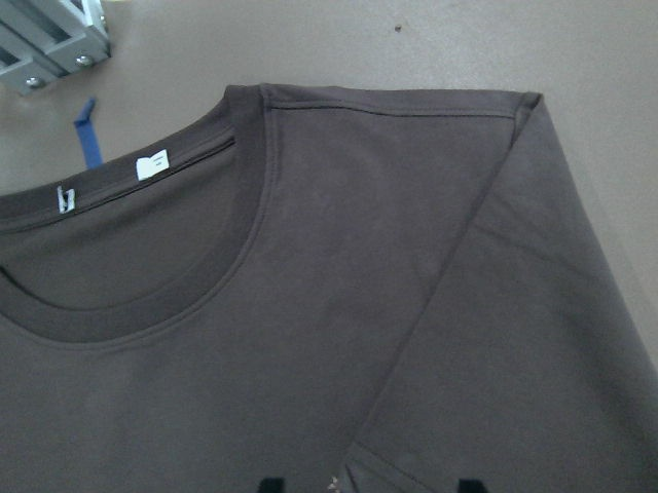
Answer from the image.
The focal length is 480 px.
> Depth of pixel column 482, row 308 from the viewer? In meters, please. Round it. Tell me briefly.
Depth: 0.22 m.
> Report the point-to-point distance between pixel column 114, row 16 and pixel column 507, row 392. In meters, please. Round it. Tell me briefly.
Roughly 0.30 m.
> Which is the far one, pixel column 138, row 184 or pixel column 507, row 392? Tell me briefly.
It would be pixel column 138, row 184.
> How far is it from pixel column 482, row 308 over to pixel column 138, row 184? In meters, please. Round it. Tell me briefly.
About 0.19 m, straight-line.
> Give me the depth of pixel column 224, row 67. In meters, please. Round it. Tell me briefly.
Pixel column 224, row 67 sits about 0.27 m away.
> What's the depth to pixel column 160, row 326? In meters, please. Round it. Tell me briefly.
I'd estimate 0.25 m.
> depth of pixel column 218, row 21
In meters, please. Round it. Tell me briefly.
Maybe 0.27 m.
